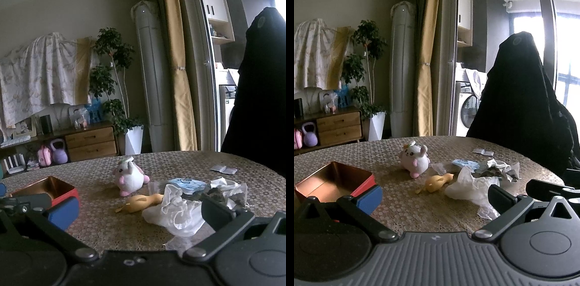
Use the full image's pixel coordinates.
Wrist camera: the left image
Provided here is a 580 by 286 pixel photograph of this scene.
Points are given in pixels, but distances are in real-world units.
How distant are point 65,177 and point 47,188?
140 mm

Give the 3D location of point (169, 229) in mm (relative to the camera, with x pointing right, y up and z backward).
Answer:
(57, -184, -373)

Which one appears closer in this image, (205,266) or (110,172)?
(205,266)

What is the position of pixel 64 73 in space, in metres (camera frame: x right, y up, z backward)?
(-0.865, 0.773, -1.871)

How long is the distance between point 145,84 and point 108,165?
4.421 ft

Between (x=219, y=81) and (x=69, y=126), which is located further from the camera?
(x=69, y=126)

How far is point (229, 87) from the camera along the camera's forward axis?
1.788 meters

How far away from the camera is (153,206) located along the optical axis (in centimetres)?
49.1

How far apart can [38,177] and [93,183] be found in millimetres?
311

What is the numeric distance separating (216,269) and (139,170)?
1.795ft

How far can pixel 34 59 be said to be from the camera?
1730mm

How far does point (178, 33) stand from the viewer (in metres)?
1.588

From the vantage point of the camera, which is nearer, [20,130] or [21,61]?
[21,61]

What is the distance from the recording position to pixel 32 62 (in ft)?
5.643

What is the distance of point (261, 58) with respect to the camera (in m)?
0.702

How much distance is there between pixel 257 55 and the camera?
28.31 inches

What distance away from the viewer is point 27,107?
71.94 inches

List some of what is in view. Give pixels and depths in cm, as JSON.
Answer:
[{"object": "open red tin box", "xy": [52, 188], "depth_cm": 61.1}, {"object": "crumpled white cloth", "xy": [176, 214], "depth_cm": 34.5}, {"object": "yellow rubbery toy", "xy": [142, 201], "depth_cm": 47.0}, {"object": "pink-and-white plush animal", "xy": [131, 175], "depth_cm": 54.0}]
